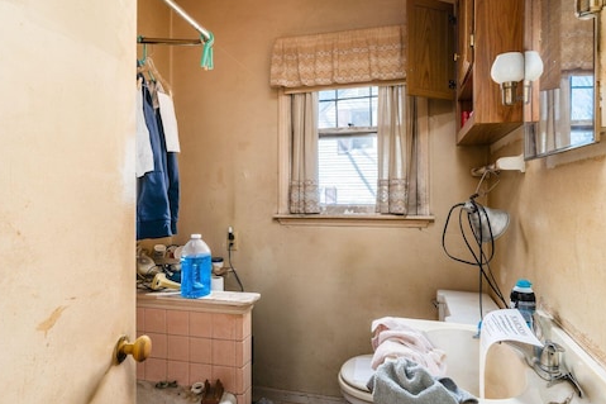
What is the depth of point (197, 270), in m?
1.759
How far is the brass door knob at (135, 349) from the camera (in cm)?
70.0
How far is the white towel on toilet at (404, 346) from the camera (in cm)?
112.1
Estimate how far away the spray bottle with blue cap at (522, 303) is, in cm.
116.8
